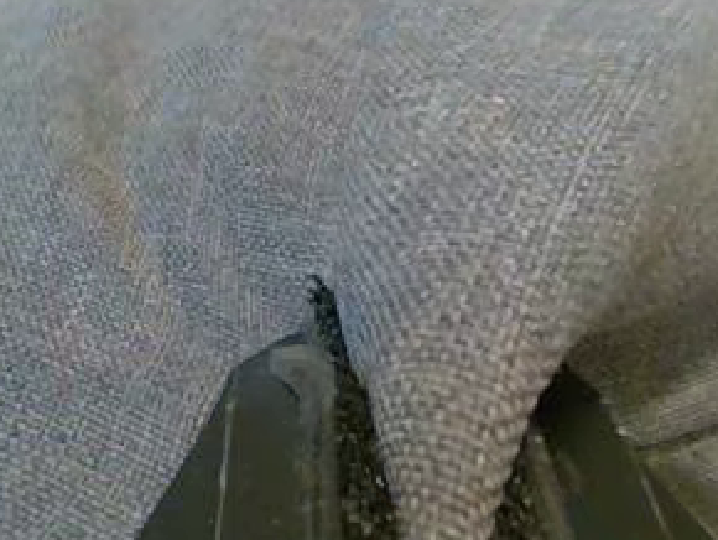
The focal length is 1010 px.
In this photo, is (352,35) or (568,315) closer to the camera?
(568,315)

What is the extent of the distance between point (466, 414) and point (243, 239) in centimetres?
4.8

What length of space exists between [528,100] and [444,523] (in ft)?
0.150

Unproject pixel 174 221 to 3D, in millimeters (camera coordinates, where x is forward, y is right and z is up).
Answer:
(122, -23, 6)

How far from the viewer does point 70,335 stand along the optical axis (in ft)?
0.373

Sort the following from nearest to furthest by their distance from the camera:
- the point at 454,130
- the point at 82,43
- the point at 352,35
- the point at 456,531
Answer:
1. the point at 456,531
2. the point at 454,130
3. the point at 352,35
4. the point at 82,43

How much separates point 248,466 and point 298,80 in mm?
63

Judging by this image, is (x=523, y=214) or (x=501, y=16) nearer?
(x=523, y=214)

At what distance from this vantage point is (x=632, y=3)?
11.7 centimetres

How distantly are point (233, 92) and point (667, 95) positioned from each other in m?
0.054

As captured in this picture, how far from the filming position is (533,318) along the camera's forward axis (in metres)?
0.078

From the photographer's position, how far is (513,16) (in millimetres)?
116

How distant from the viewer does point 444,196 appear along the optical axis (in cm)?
9.0

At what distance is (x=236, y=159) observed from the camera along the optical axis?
121 mm

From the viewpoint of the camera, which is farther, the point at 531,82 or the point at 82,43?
the point at 82,43

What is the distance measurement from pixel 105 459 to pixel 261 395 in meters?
0.031

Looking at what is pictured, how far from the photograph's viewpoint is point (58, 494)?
0.100 m

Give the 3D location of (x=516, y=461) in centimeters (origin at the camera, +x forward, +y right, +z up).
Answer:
(7.4, 1.1, -1.4)

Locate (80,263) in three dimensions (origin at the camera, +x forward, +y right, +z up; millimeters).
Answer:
(121, -34, 1)

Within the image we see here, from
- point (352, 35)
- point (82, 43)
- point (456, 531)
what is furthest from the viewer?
point (82, 43)

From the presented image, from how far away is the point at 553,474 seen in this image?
0.071m

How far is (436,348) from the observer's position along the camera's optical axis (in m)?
0.076
